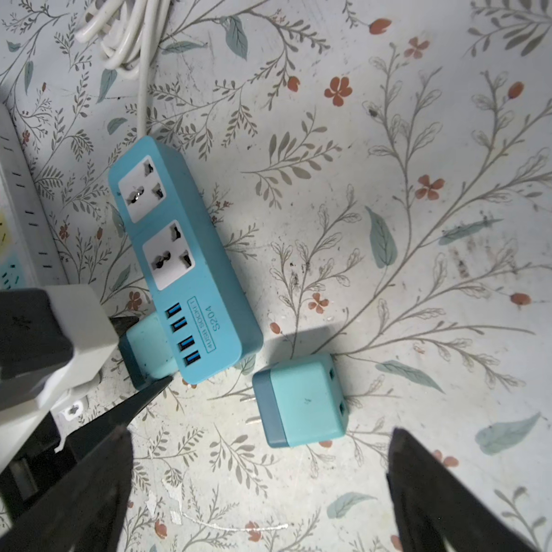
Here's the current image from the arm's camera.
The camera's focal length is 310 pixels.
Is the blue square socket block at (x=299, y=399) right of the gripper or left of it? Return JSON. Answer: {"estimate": "right"}
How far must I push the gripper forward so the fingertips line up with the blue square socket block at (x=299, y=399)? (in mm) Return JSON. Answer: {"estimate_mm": 60}
